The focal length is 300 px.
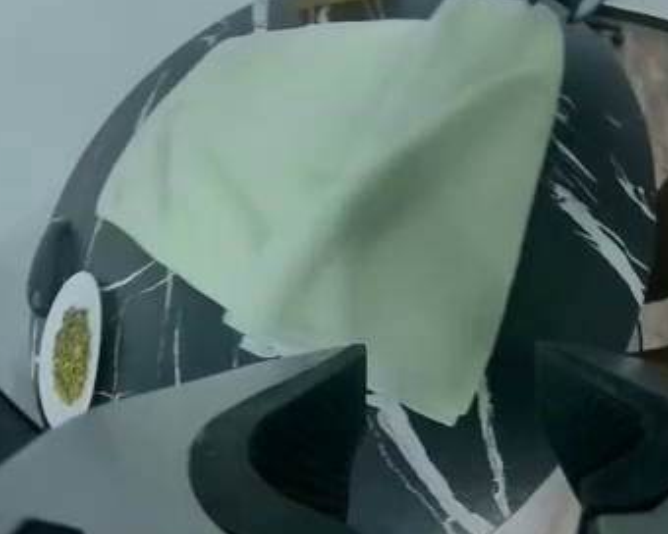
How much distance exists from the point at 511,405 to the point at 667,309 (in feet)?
2.967

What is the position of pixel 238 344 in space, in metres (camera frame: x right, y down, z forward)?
(-0.059, 0.048, 0.193)

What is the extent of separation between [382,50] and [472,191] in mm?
188

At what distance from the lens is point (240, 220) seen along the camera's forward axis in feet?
0.731

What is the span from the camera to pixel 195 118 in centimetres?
33.0

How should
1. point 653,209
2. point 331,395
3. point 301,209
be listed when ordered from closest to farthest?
1. point 331,395
2. point 653,209
3. point 301,209

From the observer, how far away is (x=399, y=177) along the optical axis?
0.559 feet

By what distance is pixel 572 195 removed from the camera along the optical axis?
126mm

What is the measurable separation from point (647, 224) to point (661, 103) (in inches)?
55.39

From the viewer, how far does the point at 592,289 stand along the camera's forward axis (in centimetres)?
11.0

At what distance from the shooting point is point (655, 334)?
501 millimetres

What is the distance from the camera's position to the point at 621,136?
117mm

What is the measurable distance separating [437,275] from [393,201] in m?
0.052

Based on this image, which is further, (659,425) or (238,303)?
(238,303)

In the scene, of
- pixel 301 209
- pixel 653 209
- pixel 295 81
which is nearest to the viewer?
pixel 653 209

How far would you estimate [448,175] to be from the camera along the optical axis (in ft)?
0.522

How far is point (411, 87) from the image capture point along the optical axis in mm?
197

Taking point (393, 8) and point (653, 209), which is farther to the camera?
point (393, 8)

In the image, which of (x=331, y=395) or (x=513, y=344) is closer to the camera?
(x=331, y=395)

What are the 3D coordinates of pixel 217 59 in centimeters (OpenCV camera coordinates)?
(-19.5, -29.0, 39.1)

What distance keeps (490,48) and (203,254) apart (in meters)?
0.280

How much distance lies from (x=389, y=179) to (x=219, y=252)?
133mm

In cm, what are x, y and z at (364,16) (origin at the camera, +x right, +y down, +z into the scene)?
(1.4, -30.1, 28.8)
